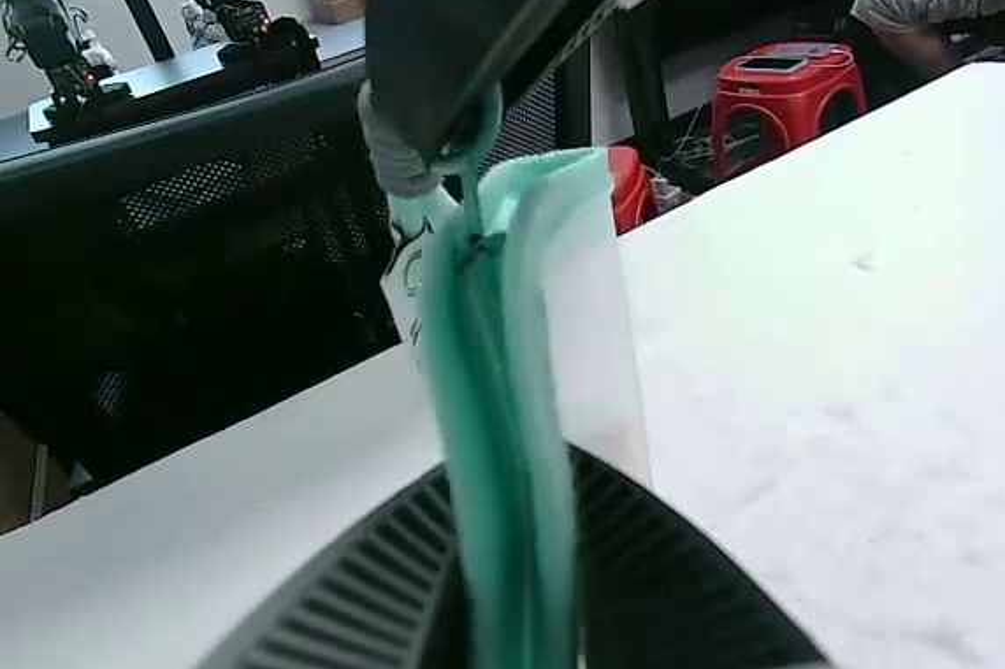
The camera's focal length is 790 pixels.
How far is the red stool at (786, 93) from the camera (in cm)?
154.0
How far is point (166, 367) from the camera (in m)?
0.546
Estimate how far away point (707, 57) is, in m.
2.058
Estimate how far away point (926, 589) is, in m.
0.298
